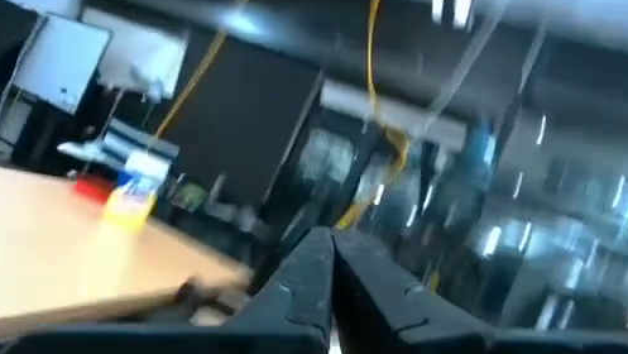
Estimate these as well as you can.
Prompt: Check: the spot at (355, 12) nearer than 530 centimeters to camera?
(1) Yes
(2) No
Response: 1

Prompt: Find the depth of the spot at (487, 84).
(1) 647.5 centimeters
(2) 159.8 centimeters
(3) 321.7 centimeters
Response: 3

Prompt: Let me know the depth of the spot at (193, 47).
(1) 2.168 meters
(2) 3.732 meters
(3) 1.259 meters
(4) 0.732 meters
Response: 2

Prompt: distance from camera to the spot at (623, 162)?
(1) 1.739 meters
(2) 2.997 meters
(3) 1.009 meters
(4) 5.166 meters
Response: 2

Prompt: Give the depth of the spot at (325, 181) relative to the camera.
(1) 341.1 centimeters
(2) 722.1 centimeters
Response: 1

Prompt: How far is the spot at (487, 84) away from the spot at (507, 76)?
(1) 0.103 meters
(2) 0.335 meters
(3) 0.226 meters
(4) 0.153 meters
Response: 4

